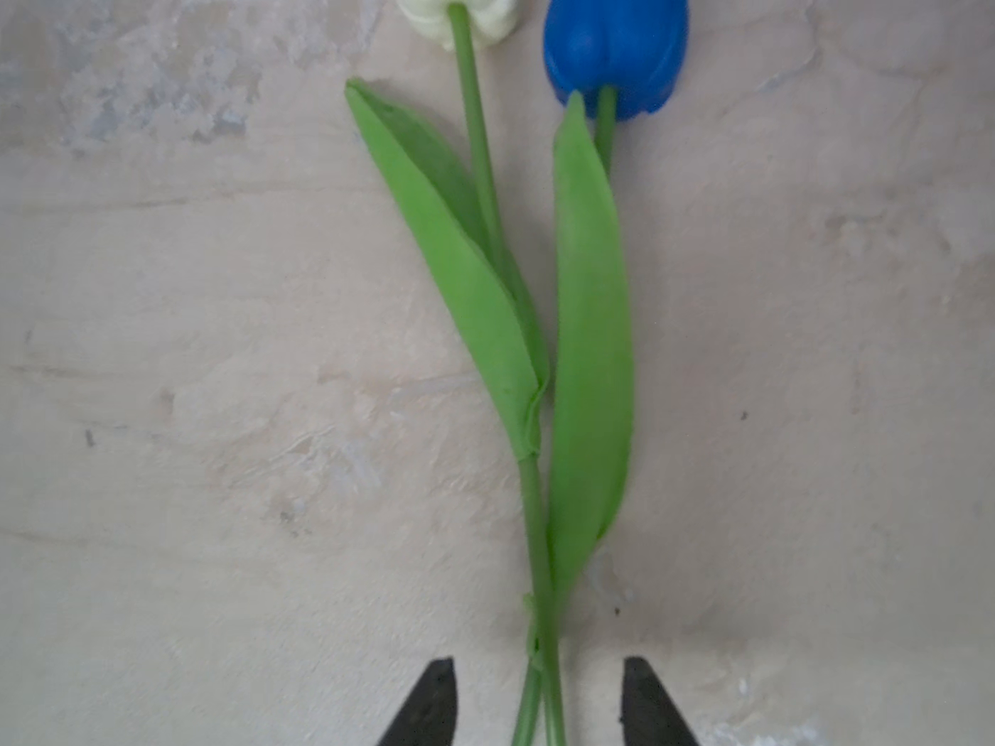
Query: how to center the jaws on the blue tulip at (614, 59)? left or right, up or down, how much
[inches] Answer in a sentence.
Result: 0.8 inches right and 4.3 inches up should do it.
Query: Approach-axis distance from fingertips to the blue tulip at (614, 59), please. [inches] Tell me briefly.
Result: Estimated 3.1 inches.
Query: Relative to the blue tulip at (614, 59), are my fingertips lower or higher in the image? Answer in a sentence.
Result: The fingertips are lower in the image.
